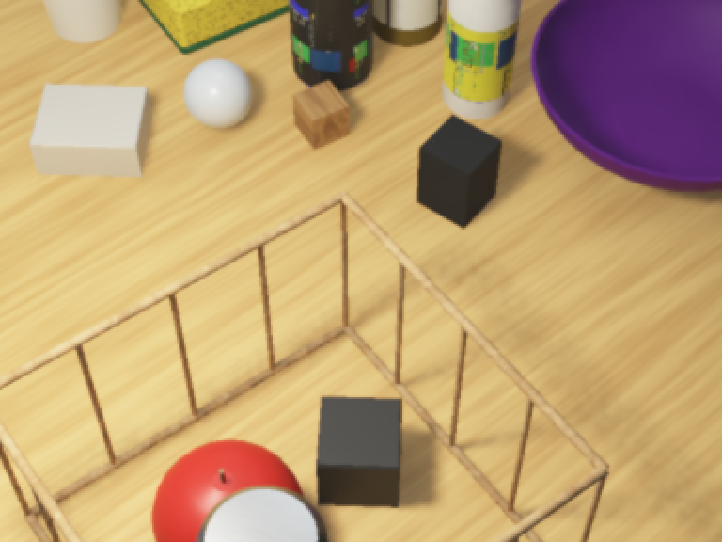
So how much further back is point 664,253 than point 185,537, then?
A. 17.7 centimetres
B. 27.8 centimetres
A
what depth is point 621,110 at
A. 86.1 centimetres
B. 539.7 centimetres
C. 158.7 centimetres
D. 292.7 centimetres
A
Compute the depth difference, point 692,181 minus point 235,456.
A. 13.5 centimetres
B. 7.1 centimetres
A
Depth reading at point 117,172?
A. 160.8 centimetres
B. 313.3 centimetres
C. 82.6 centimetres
C
